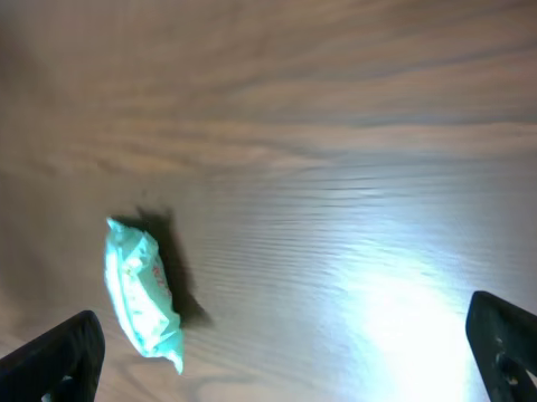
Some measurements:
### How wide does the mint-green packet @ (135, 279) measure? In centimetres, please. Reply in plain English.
A gripper closing on the mint-green packet @ (135, 279) needs an opening of about 4.3 centimetres.

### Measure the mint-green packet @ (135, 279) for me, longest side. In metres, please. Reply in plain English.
The estimate for the length of the mint-green packet @ (135, 279) is 0.113 metres.

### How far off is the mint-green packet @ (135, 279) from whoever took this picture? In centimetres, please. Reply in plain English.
The distance between the lens and the mint-green packet @ (135, 279) is 27.6 centimetres.

